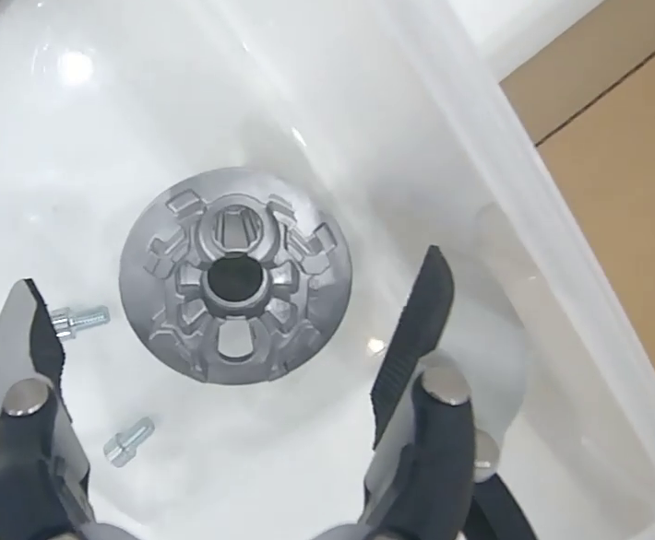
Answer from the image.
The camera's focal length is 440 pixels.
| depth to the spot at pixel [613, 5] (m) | 0.166 |
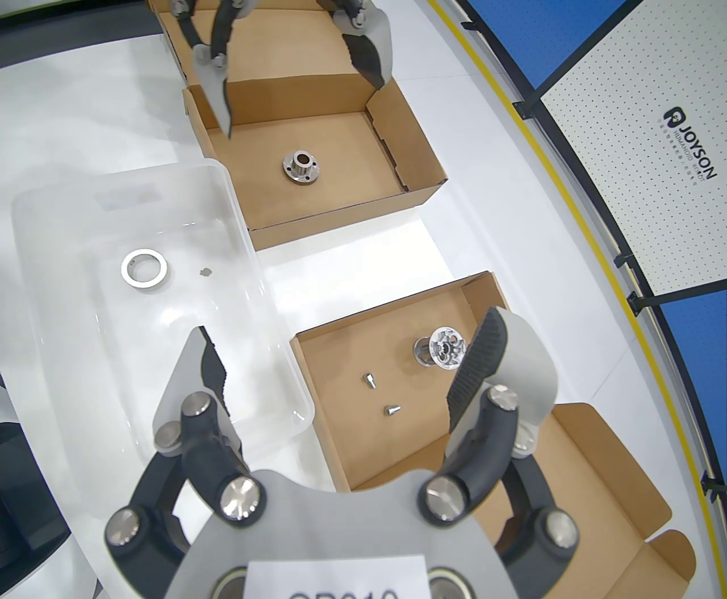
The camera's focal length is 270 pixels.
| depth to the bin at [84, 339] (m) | 0.289 |
